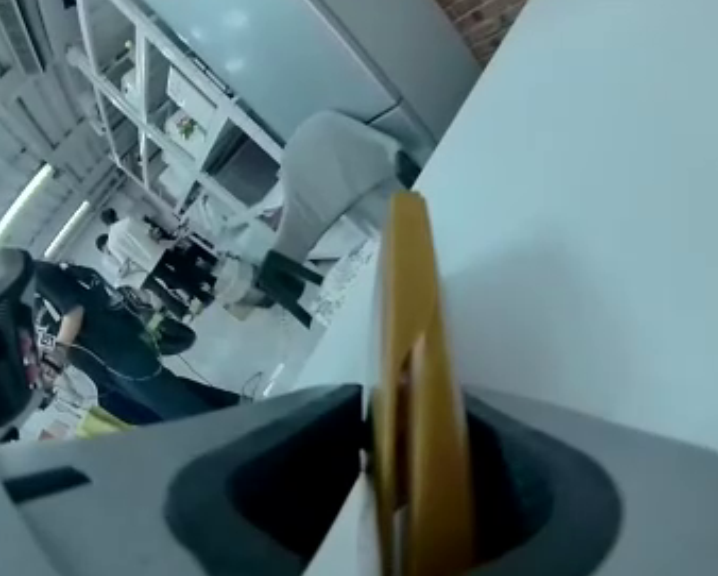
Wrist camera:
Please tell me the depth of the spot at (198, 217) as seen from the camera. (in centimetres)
Approx. 257.7 cm.
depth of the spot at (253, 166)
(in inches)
Approx. 74.7 in.
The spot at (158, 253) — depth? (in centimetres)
Approx. 408.5 cm.
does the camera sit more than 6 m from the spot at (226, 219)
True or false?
False.
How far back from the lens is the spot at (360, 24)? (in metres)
Approx. 0.639 m.
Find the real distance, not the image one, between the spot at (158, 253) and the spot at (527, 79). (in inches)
Approx. 189.8 in.
